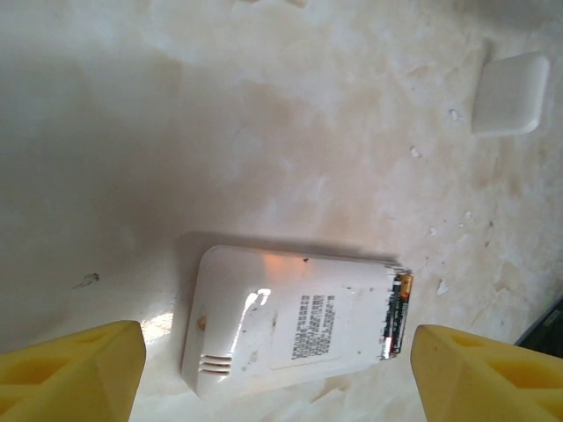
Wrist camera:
The beige marbled table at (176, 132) is at a depth of 11.9 cm.
The white rectangular plastic remote appears at a camera distance of 13.2 cm.
The white rectangular plastic remote is roughly 5.3 cm across.
